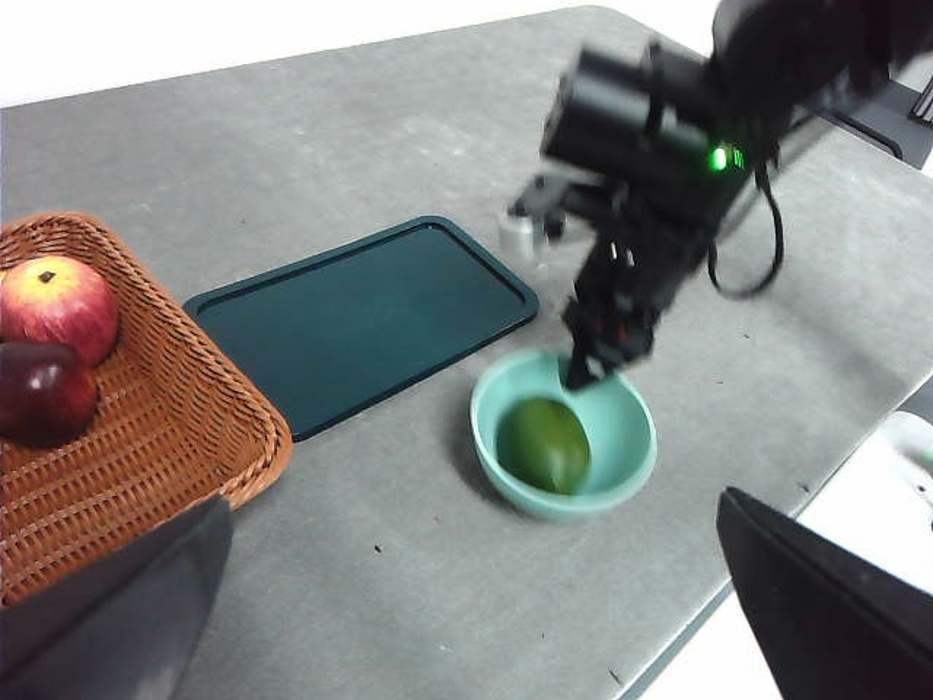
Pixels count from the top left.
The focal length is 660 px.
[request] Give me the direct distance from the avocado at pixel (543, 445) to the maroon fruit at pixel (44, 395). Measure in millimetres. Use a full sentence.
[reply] Measured in 3D, the distance from the avocado to the maroon fruit at pixel (44, 395) is 301 millimeters.
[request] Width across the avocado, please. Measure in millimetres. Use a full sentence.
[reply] To fit around the avocado, the fingers should spread 67 millimeters.
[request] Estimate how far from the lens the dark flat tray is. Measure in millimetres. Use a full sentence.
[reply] The dark flat tray lies at roughly 553 millimeters from the camera.
